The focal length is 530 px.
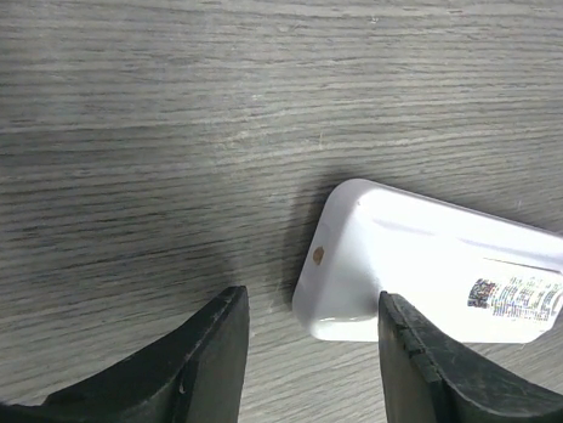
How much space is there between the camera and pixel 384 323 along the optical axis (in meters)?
0.125

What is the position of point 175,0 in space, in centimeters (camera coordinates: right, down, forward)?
(-2.3, -4.6, 11.8)

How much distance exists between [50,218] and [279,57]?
6.6cm

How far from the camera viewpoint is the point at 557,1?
0.582ft

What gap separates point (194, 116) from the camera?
129 millimetres

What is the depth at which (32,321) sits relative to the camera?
126 millimetres

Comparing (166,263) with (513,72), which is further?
(513,72)

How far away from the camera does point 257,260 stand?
0.500 feet

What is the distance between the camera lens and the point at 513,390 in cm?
7.3

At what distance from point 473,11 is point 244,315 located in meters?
0.115

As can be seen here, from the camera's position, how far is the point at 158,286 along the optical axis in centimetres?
13.9

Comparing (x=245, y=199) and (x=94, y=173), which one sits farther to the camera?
(x=245, y=199)

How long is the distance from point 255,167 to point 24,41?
0.194 feet

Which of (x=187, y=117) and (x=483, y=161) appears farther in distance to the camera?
(x=483, y=161)

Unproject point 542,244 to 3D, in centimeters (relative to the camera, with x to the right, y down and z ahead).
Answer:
(10.0, 1.3, 19.3)

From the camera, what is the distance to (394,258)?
152mm

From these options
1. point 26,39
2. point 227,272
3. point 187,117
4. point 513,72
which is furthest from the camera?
point 513,72

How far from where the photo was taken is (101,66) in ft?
0.379

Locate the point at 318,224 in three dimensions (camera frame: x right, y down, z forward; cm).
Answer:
(1.1, 0.4, 15.9)

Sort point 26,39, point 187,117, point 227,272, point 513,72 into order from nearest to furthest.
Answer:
1. point 26,39
2. point 187,117
3. point 227,272
4. point 513,72

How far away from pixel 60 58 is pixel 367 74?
7.9 cm

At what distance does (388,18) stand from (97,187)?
0.294 ft

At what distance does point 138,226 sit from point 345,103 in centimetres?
6.5
